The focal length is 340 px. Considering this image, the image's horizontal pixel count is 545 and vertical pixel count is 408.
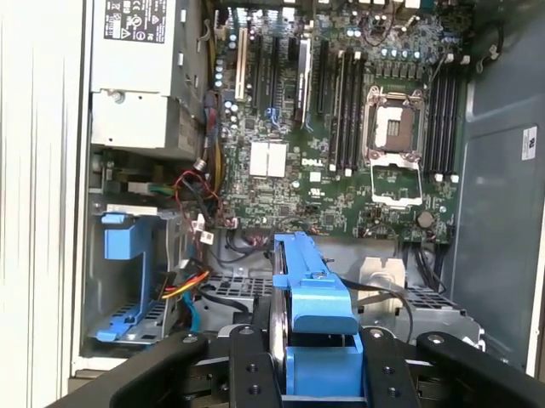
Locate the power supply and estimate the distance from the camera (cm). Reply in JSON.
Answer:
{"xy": [144, 77], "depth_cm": 28.1}

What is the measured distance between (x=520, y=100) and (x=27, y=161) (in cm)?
60.0

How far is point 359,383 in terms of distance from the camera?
100mm

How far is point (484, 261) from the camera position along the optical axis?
1.236ft

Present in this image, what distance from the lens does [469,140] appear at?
428 millimetres

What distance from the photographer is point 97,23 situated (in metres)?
0.28

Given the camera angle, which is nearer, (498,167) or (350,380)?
(350,380)

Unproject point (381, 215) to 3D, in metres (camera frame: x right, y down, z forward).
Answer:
(0.142, 0.009, 0.440)

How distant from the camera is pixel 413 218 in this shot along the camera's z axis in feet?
1.45

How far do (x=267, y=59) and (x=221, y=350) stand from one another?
0.40 meters

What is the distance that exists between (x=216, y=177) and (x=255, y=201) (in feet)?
0.26

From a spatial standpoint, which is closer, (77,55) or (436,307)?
(77,55)

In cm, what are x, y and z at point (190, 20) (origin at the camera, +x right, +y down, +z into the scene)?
(-8.0, -18.5, 32.8)

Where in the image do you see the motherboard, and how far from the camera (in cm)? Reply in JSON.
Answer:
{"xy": [341, 127], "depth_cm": 42.8}

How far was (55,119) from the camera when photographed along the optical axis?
281 mm

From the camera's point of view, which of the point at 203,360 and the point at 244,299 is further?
the point at 244,299

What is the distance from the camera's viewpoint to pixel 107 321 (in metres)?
0.33

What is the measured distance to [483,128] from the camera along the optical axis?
1.312ft

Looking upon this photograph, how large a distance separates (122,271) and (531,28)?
486 millimetres

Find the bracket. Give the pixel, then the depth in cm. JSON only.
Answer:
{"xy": [312, 297], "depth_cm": 10.6}
